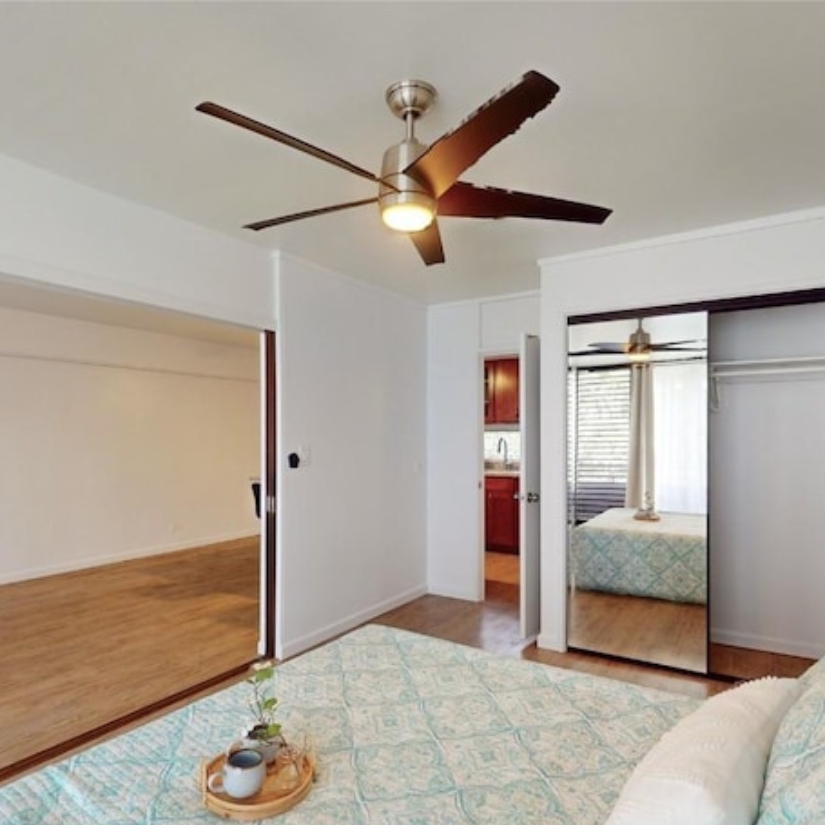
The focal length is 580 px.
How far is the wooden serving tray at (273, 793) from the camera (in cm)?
139.3
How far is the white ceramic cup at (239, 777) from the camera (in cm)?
138.4
